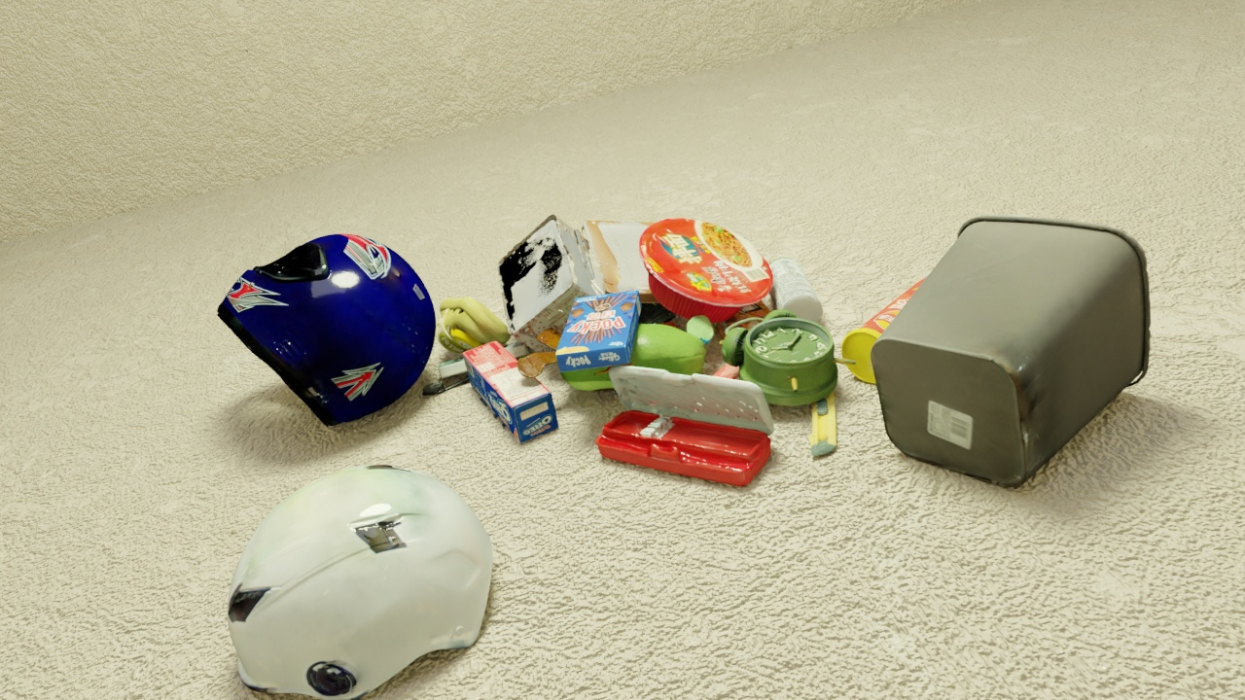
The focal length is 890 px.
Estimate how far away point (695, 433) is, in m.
0.944
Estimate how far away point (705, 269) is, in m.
1.200
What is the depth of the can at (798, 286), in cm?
125.7
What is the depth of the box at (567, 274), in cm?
130.5
